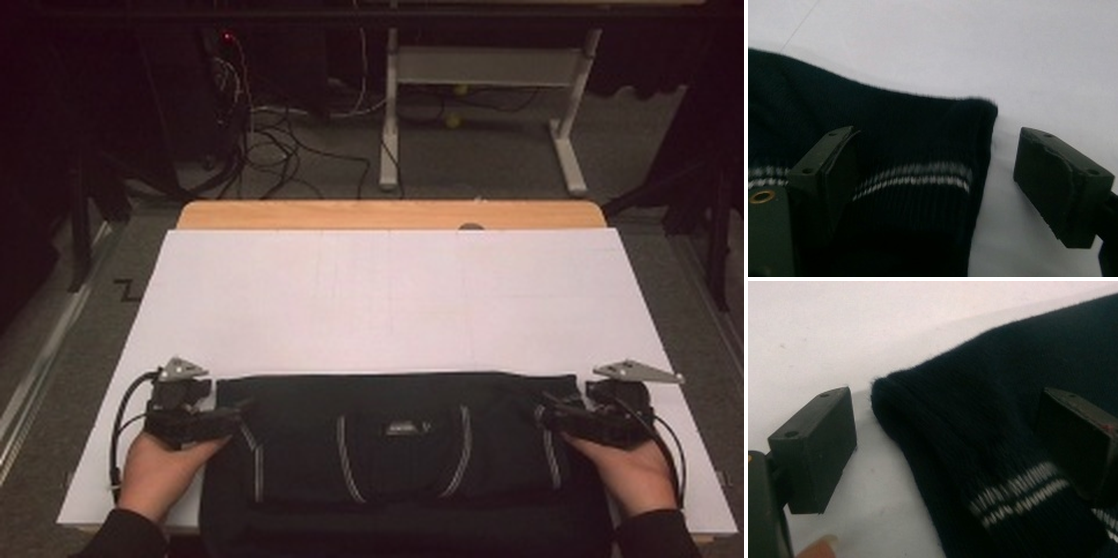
Q: Camera-to-pixel <872, 54> range? A rough figure will do.
A: Depth: 18 cm.
Q: Camera-to-pixel <762, 197> range? A rough figure will do.
A: Depth: 6 cm.
Q: Camera-to-pixel <839, 49> range? A rough figure will do.
A: Depth: 18 cm.
